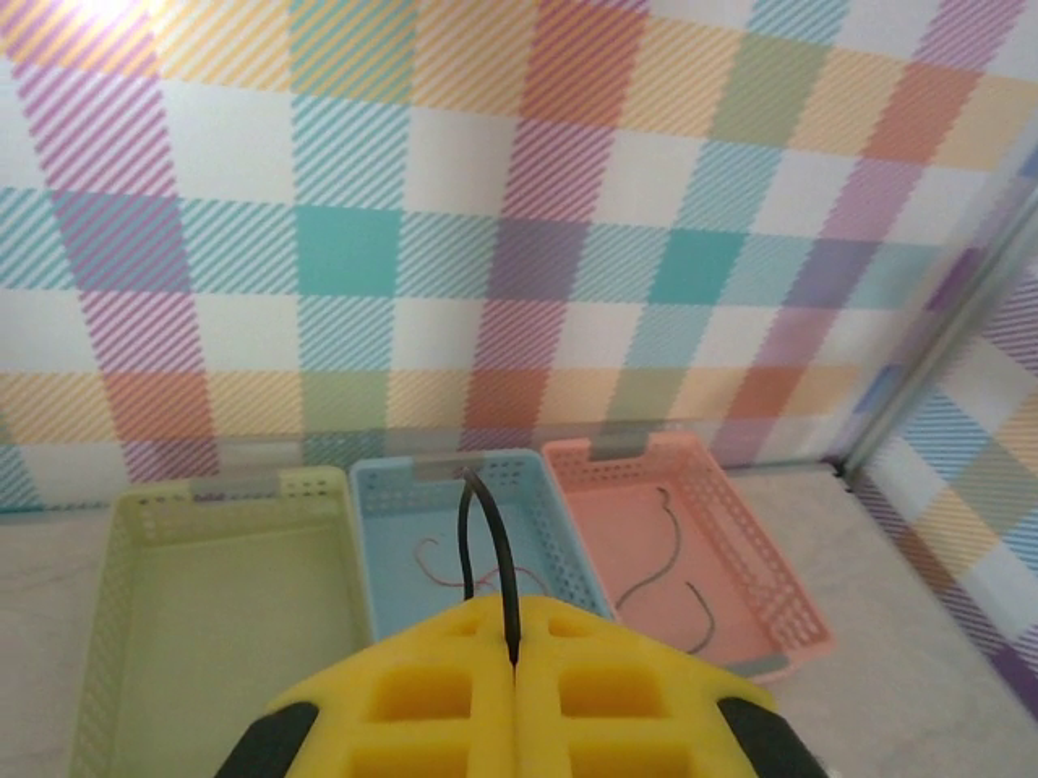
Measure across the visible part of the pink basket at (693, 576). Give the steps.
Physical span ~ 29.7 cm
Edges: (611, 445), (759, 680)
Span in pixels = sqrt((759 - 611)**2 + (680 - 445)**2) = 278 px
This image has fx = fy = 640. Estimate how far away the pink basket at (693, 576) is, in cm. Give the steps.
Distance from the camera = focal length * physical span / span in pixels = 640 * 29.7 / 278 = 68.4 cm
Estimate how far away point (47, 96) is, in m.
0.429
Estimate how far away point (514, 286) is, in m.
0.621
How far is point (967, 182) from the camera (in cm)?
67.2
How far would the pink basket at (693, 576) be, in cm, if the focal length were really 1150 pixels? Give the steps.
Distance from the camera = focal length * physical span / span in pixels = 1150 * 29.7 / 278 = 122.9 cm
